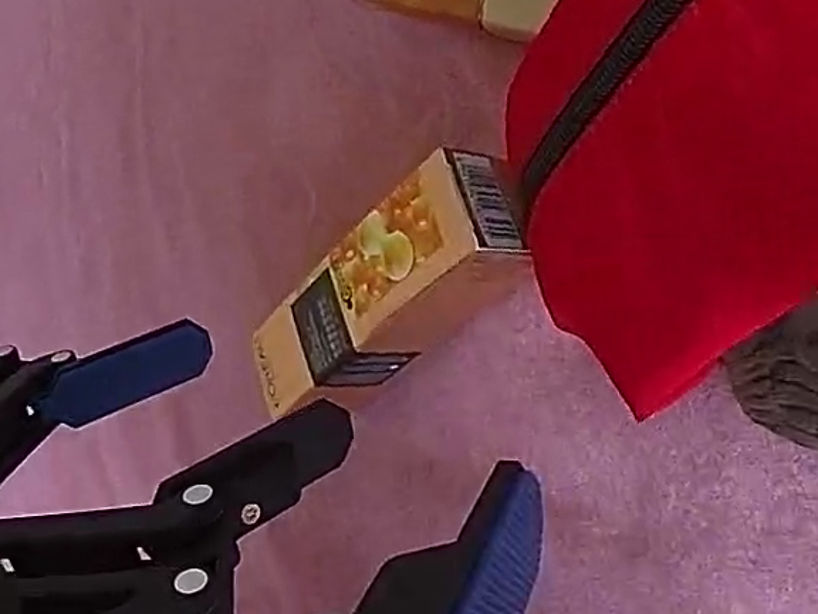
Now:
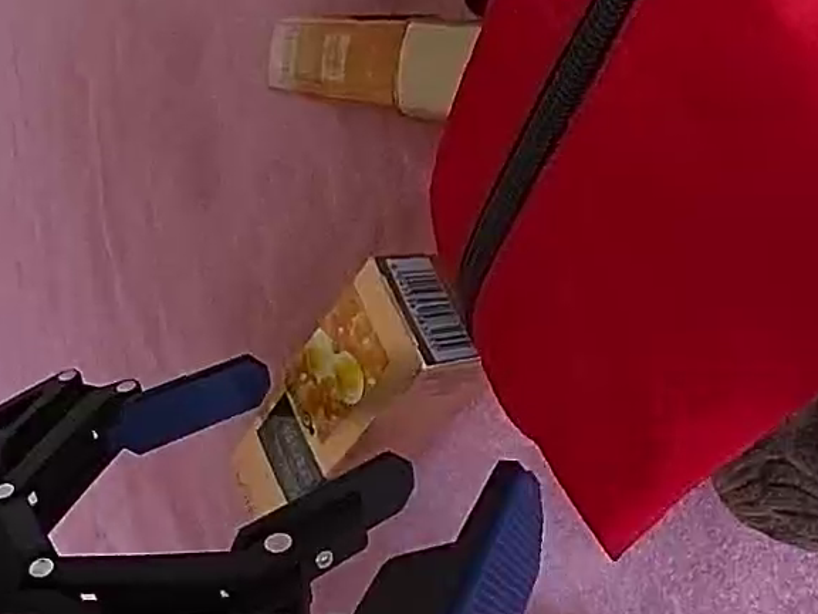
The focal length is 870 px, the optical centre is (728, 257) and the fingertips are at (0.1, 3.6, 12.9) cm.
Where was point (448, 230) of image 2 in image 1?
[517, 135]
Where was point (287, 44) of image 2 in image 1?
out of view
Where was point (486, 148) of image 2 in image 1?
[567, 65]
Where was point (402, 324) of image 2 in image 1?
[460, 210]
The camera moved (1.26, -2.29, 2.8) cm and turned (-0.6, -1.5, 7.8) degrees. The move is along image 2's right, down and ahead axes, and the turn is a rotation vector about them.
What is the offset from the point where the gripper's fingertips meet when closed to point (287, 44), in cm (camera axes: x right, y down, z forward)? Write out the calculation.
Same point in image 1: out of view, so can't triangulate
Estimated depth ~ 25.8 cm
Right of the camera ~ -14.7 cm
Down from the camera ~ -7.1 cm
Offset = (right, down, depth) - fingertips = (-14.7, -7.1, 25.8) - (0.1, 3.6, 12.9) = (-14.8, -10.7, 12.9) cm
Between the fingers? no
